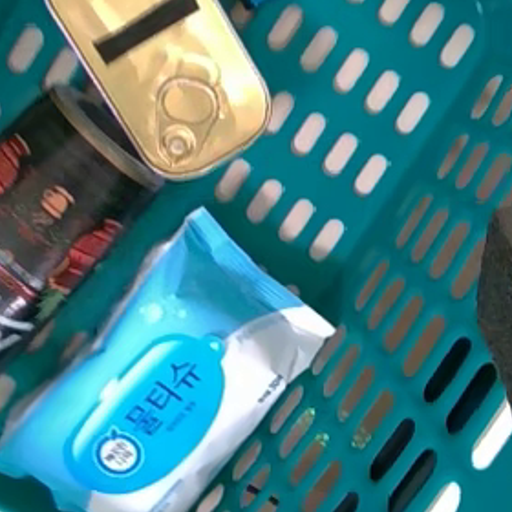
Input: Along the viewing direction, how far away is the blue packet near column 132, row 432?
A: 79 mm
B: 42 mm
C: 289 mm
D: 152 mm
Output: C: 289 mm
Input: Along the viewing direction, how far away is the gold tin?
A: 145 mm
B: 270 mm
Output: B: 270 mm
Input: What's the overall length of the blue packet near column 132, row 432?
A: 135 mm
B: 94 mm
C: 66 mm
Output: A: 135 mm
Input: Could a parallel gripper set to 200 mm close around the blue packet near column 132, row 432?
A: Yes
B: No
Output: A: Yes
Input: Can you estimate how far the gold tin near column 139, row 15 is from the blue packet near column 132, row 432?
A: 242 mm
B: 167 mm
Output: B: 167 mm
